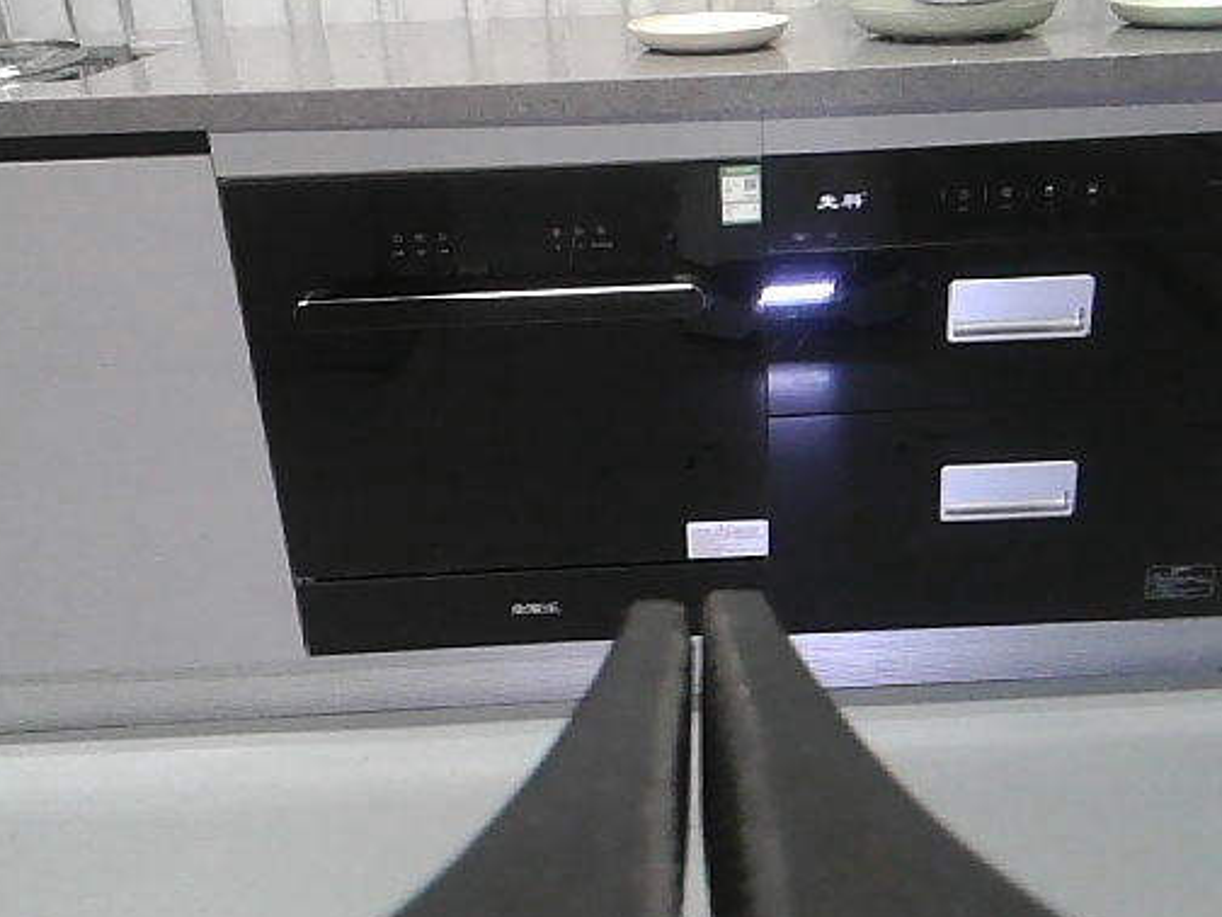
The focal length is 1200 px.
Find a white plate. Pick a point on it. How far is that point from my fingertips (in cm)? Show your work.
Where the fingertips would meet: at (692, 678), depth ≈ 12.0 cm
White plate: at (704, 32), depth ≈ 136.1 cm
Forward = object depth - fingertip depth = 136.1 - 12.0 = 124.1 cm
Right of the fingertips ≈ 1.6 cm
Down from the fingertips ≈ -42.2 cm
Distance = √(forward² + right² + down²) = √(124.1² + 1.6² + (-42.2)²) = 131.1 cm
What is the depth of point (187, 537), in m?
1.43
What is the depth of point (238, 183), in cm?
127.2
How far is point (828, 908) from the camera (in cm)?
6.7
